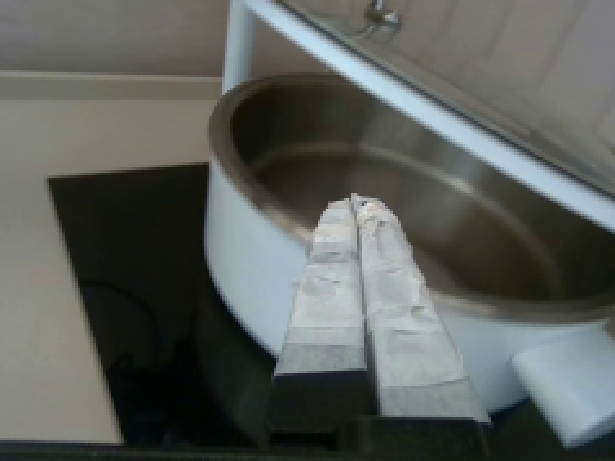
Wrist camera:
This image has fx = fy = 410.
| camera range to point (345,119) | 0.449 m |
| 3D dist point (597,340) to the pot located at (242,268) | 0.204 m |
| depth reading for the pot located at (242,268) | 0.253 m |
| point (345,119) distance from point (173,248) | 0.233 m |
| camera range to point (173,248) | 0.330 m |
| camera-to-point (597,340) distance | 0.218 m |
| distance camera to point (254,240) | 0.234 m |
